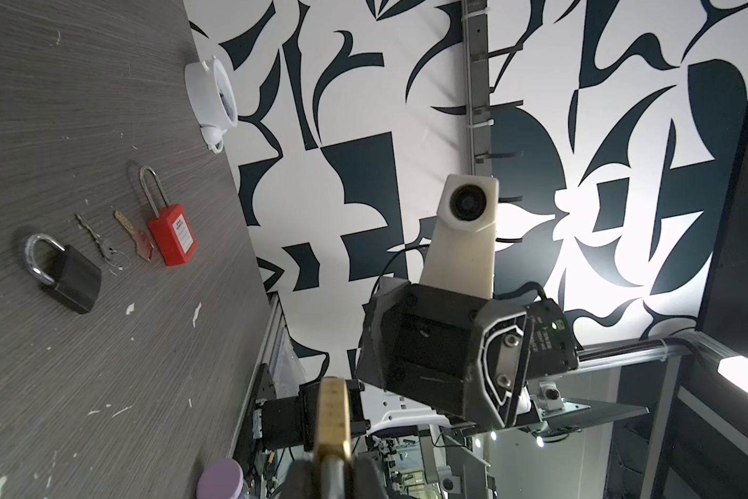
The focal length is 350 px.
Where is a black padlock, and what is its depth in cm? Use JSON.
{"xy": [70, 280], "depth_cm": 21.6}
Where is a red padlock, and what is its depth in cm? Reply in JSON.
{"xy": [169, 227], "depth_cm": 33.0}
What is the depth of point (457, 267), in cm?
22.9
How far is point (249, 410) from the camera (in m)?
0.486
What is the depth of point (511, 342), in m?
0.200
